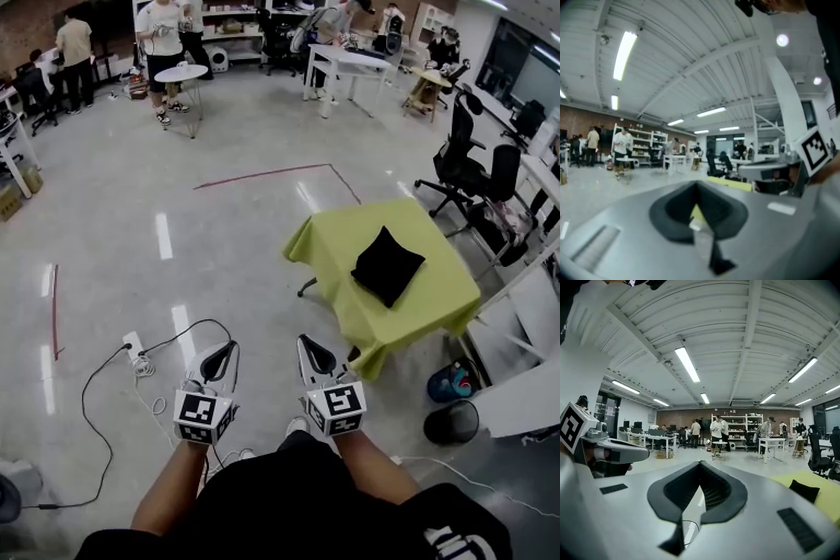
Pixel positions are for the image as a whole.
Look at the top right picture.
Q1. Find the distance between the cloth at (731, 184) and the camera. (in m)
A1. about 0.92 m

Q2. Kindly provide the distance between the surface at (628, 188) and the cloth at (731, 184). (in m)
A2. about 2.24 m

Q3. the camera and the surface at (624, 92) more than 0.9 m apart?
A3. yes

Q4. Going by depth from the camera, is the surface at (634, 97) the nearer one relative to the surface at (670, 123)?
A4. yes

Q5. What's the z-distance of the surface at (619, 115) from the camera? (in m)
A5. about 2.98 m

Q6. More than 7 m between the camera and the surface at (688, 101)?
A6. no

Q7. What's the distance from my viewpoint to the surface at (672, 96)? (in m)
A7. about 2.66 m

